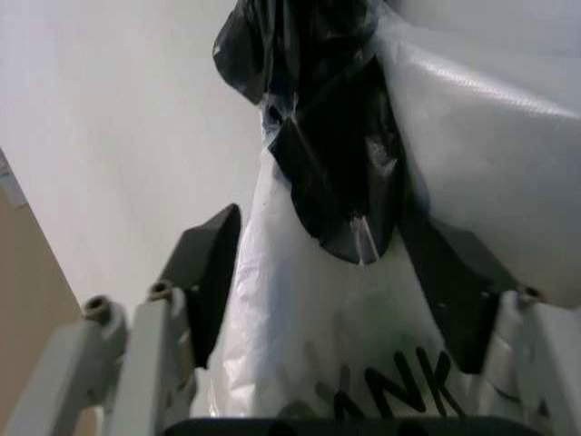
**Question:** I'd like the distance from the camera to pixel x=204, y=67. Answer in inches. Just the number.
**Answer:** 7.9

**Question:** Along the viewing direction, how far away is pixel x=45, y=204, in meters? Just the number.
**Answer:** 0.573

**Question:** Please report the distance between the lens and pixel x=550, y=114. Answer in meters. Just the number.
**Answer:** 0.070

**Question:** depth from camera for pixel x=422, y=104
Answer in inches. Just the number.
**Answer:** 3.9

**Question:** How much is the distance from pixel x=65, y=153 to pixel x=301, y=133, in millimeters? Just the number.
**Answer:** 447

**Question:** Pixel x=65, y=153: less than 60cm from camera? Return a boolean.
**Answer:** true

